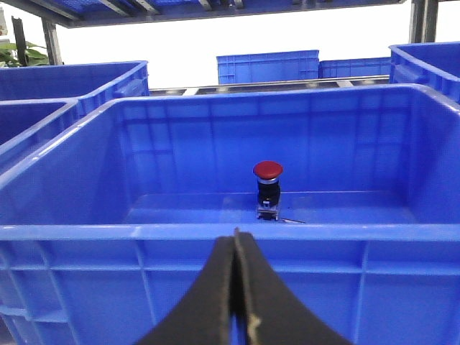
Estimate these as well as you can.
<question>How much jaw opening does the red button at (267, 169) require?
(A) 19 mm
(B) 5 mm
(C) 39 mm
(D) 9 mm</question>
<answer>(C) 39 mm</answer>
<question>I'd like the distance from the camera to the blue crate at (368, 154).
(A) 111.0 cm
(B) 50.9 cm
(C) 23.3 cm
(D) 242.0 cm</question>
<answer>(B) 50.9 cm</answer>
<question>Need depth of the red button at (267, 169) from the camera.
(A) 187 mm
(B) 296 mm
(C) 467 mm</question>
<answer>(C) 467 mm</answer>
